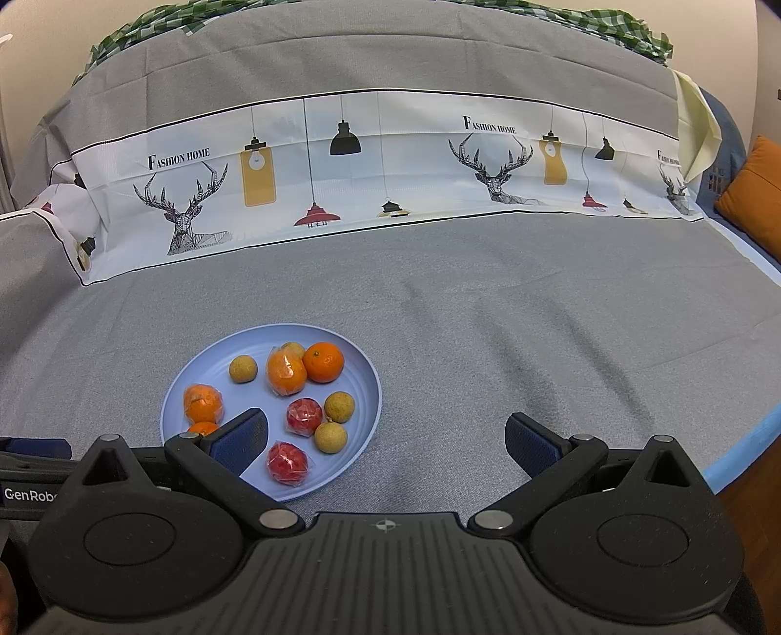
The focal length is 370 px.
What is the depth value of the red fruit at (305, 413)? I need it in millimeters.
about 284 millimeters
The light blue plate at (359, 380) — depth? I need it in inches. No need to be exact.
about 13 inches
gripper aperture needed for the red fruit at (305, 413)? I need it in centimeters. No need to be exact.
about 3 centimeters
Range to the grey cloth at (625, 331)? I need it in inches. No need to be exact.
about 15 inches
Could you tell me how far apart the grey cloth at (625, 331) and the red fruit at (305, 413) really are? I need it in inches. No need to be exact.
about 15 inches
